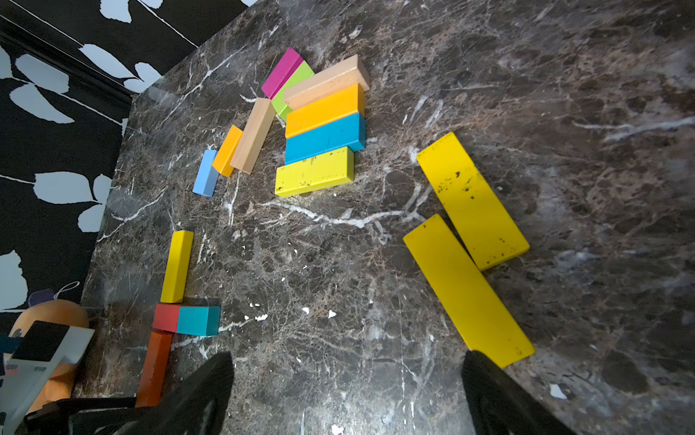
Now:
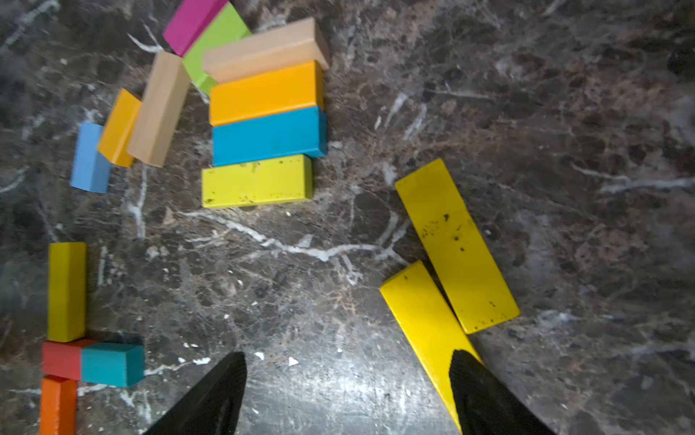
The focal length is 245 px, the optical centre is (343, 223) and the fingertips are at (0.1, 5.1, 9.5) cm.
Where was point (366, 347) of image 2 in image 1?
[394, 297]
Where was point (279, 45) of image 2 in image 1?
[333, 76]
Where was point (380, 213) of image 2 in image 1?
[407, 185]
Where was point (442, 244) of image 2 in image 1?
[455, 196]
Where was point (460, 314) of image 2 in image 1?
[473, 252]
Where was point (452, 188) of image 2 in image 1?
[463, 153]
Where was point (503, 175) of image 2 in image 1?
[510, 141]
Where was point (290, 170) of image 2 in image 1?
[337, 158]
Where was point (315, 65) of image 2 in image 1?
[358, 86]
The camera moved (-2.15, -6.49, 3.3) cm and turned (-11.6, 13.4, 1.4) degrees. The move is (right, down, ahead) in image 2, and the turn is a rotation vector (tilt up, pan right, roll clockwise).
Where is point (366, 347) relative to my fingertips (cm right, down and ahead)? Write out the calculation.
Match in image 1: (394, 297)
Lens distortion: small
Without the rotation = (394, 297) rotated by (11.6, -13.4, -1.4) degrees = (336, 244)
Disparity in y = 244 − 347 = -103 px
Pixels from centre = 244 − 223 = 21 px
Depth = (focal length × move down − pixels from centre × move ahead) ÷ disparity = (245 × (-6.49) − 21 × 3.3) ÷ (-103) = (-1590.05 − 69.3) ÷ (-103) = -1659.35 ÷ (-103) = 16.1 cm
Right of the camera ≈ 1.5 cm
Down from the camera ≈ 7.6 cm
From the fingertips = (right, down, depth) − fingertips = (1.5, 7.6, 16.1) − (0.1, 5.1, 9.5) = (1.4, 2.5, 6.6) cm
Is that point where the fingertips would close? no
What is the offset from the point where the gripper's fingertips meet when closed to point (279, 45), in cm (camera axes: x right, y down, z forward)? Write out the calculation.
Match in image 1: (333, 76)
Lens distortion: small, but non-square pixels can throw off triangulation
Depth by eye ≈ 16.1 cm
Right of the camera ≈ -4.2 cm
Down from the camera ≈ -10.9 cm
From the fingertips = (right, down, depth) − fingertips = (-4.2, -10.9, 16.1) − (0.1, 5.1, 9.5) = (-4.3, -16.0, 6.6) cm
Is that point where the fingertips would close? no
